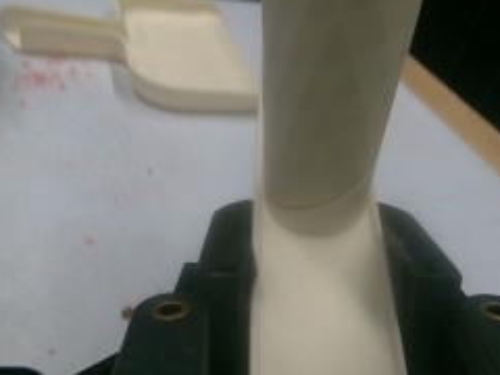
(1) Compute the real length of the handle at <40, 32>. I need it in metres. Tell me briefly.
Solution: Lengthwise, the handle at <40, 32> comes in at around 0.084 m.
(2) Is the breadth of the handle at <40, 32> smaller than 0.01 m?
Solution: Nope
